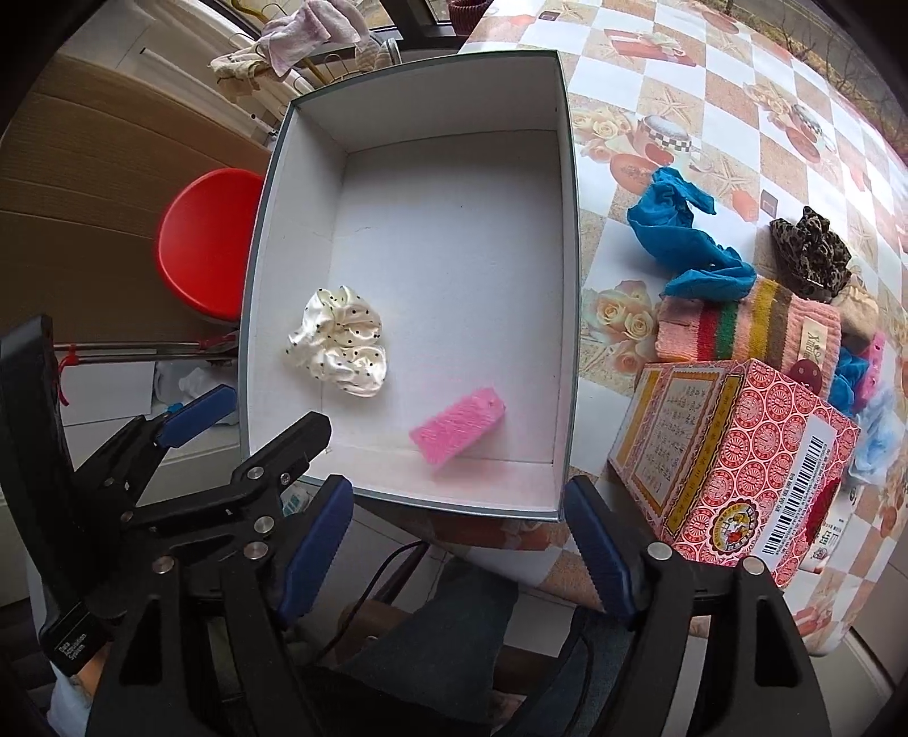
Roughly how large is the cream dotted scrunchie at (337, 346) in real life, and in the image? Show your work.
True span ≈ 6.6 cm
Edge pixels: (324, 381), (367, 303)
Span in the image = sqrt((367 - 324)^2 + (381 - 303)^2) = 89 px
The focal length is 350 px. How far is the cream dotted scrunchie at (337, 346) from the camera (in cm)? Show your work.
Depth = focal length * true span / span in the image = 350 * 6.6 / 89 = 26.0 cm
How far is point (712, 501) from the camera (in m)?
0.09
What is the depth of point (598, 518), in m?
0.09
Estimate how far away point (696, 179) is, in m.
0.20
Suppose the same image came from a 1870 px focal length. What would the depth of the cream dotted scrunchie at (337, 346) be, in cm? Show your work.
Depth = focal length * true span / span in the image = 1870 * 6.6 / 89 = 138.7 cm
